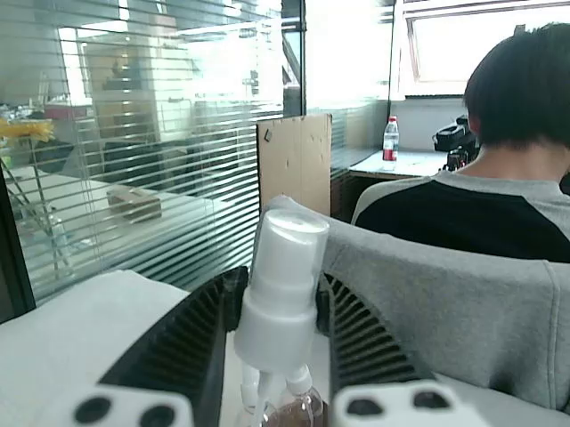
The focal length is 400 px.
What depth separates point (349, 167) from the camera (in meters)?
1.871

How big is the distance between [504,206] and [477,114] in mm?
146

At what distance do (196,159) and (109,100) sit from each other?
0.946 feet

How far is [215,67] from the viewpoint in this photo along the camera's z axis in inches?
44.12

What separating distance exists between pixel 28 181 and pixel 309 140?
87.7 centimetres

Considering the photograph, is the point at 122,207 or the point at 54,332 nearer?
the point at 54,332

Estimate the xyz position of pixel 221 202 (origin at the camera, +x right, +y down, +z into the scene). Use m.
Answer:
(-0.215, -0.035, 1.210)

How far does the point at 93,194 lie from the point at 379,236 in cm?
65.5

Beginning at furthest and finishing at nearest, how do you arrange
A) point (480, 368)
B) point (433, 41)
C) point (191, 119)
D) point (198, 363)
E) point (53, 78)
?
point (433, 41)
point (191, 119)
point (53, 78)
point (480, 368)
point (198, 363)

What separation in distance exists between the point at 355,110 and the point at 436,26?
0.731 m

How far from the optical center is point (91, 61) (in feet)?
2.738

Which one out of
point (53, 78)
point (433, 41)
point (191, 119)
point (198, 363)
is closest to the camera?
point (198, 363)

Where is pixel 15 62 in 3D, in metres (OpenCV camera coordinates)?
(-0.493, -0.270, 0.712)

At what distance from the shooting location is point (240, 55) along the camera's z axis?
119.2cm

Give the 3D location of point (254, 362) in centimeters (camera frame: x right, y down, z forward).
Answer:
(-1.2, 4.6, 12.5)

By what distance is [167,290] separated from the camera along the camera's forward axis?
752mm

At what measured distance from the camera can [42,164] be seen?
787mm

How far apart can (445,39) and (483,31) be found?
0.179m

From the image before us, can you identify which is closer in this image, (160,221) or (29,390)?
(29,390)

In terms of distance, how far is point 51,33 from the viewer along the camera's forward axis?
2.485 ft

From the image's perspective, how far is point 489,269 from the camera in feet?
1.521

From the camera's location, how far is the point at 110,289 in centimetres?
75.9

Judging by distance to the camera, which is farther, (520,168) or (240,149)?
(240,149)
